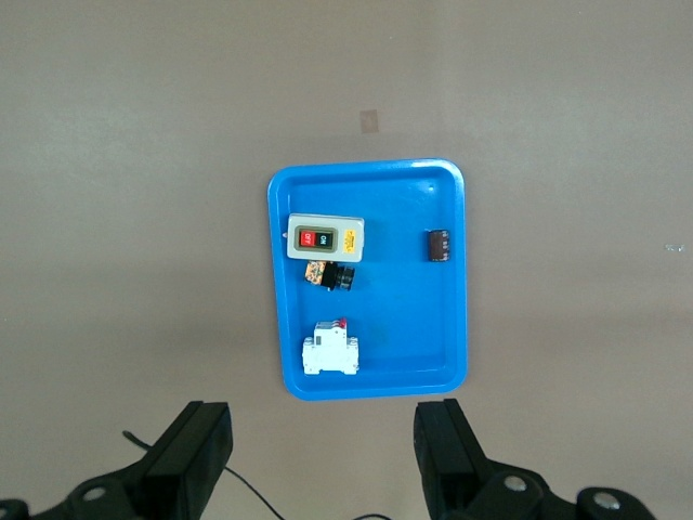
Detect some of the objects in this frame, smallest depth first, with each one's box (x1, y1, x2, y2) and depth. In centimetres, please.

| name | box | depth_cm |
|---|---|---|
| white circuit breaker | [287, 213, 365, 262] | 54.6 |
| white circuit breaker | [302, 318, 359, 375] | 58.7 |
| blue plastic tray | [267, 159, 467, 401] | 61.7 |

